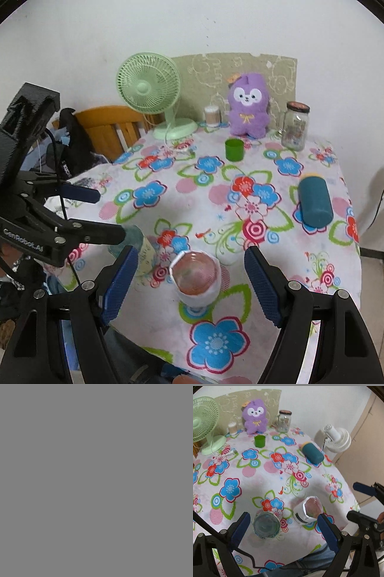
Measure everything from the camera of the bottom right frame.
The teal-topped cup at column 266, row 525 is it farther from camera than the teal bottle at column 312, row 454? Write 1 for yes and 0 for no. 0
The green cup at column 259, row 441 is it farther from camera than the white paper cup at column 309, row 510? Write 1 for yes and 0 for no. 1
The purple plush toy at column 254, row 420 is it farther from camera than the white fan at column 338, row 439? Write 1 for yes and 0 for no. 0
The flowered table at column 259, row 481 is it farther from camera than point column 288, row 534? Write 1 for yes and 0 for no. 1
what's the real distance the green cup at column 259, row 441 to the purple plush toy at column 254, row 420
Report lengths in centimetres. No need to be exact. Roughly 17 cm.
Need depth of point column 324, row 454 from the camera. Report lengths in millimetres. That's 472 mm.
